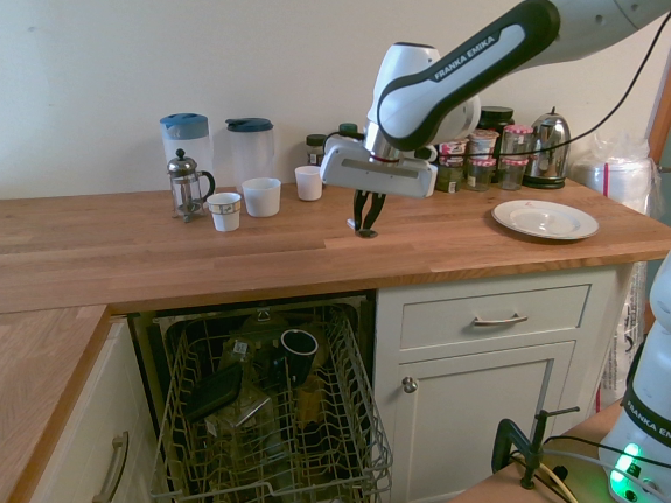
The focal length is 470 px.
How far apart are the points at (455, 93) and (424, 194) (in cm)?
28.6
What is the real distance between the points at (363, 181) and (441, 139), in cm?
18.5
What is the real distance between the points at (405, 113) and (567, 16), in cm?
21.1
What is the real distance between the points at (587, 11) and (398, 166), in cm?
37.4
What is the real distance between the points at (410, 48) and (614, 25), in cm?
27.6
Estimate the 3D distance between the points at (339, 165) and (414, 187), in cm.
14.6
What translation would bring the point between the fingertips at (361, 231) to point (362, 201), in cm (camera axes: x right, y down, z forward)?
0.0, -5.5, -4.6
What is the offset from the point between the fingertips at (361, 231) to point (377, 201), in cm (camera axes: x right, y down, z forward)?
2.8, -5.5, -4.3
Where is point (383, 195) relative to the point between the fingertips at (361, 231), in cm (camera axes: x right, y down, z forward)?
3.8, -6.6, -4.9
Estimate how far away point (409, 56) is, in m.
0.71
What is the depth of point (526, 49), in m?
0.54
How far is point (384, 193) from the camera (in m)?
0.86
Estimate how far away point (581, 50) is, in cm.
55.0
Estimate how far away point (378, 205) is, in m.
0.87
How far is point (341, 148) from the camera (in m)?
0.80
